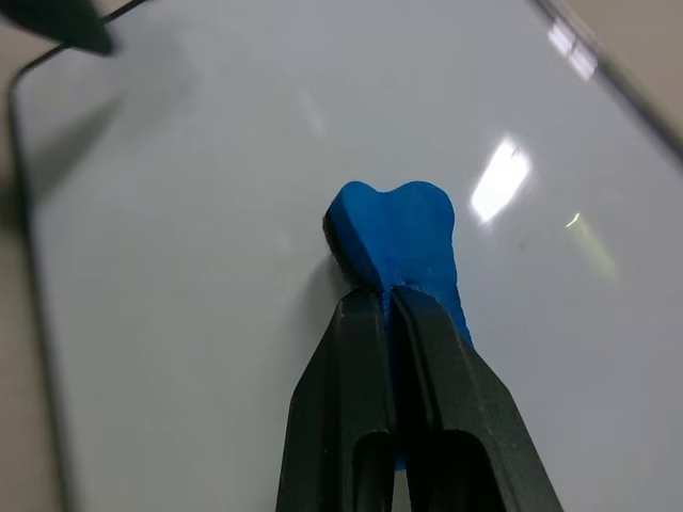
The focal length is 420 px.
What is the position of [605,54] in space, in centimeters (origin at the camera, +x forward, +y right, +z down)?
(13.5, 8.8, -6.5)

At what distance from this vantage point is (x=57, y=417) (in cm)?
12.4

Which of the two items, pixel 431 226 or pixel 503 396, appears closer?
pixel 503 396

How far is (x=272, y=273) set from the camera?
124 mm

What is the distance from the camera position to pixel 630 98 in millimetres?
136

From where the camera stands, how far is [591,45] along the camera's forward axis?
0.479 ft

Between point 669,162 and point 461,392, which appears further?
point 669,162

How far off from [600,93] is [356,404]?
0.137 m

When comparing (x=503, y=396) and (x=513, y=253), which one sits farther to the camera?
(x=513, y=253)

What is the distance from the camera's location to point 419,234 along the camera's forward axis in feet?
0.367

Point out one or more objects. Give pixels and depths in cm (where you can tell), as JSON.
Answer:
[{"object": "eraser", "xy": [397, 239], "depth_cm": 10.9}, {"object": "board", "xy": [191, 213]}]

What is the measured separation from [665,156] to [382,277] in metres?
0.101

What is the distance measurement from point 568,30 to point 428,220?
99 mm

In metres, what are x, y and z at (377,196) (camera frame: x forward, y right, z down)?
(0.114, 0.011, -0.016)

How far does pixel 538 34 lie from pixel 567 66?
17 mm

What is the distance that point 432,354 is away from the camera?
0.224 ft

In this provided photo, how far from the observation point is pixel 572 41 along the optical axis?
5.81 inches

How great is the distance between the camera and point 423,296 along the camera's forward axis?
0.283 feet
